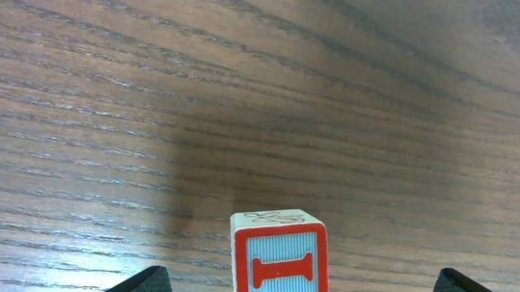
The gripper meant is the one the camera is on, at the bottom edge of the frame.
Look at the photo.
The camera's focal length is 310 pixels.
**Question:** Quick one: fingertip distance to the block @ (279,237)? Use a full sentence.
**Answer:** From the end effector fingertips to the block @ (279,237) it is 1.5 centimetres.

